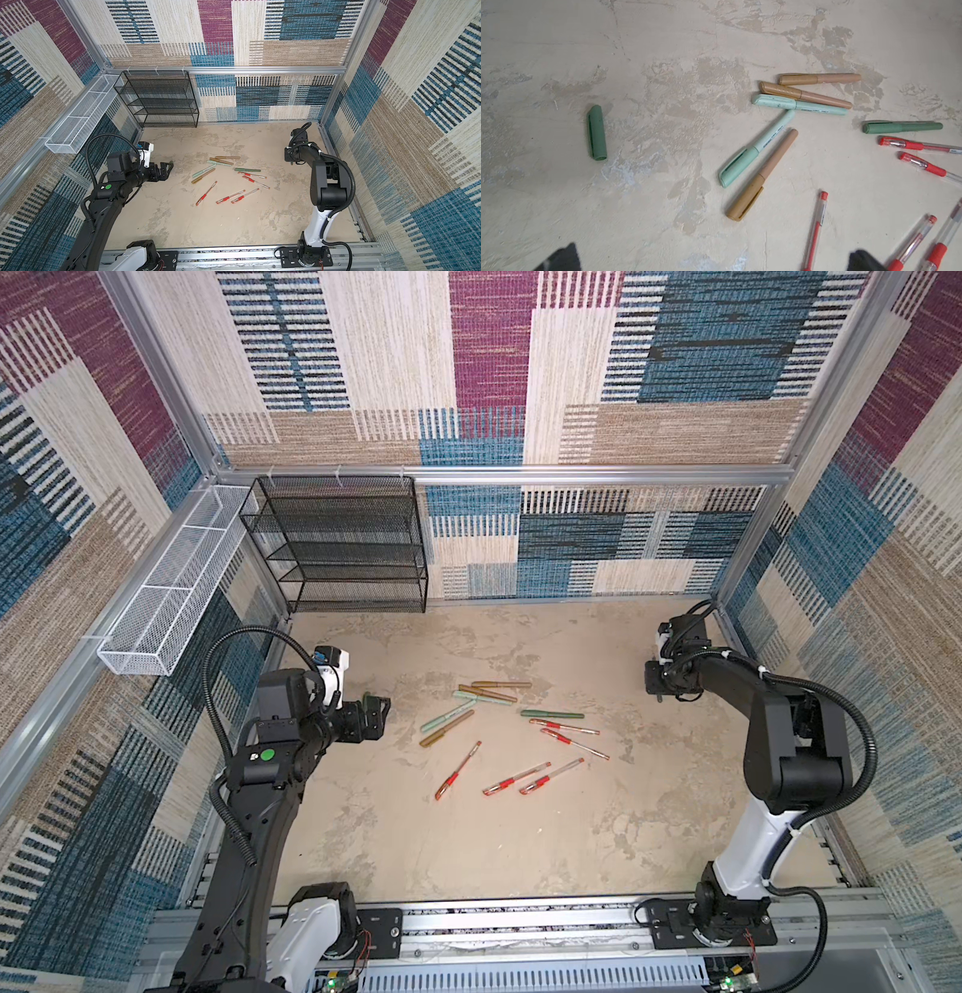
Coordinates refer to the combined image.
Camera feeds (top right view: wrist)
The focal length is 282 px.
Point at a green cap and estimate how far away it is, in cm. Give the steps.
Pixel: (597, 133)
Edges: (593, 105), (598, 160)
Size in the image = sqrt((598 - 593)^2 + (160 - 105)^2) = 55 px
Real size ≈ 5.8 cm
Depth = focal length * real size / size in the image = 282 * 5.8 / 55 = 29.7 cm
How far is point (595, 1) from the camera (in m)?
0.388
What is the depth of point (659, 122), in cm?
33.7
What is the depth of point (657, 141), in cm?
32.6
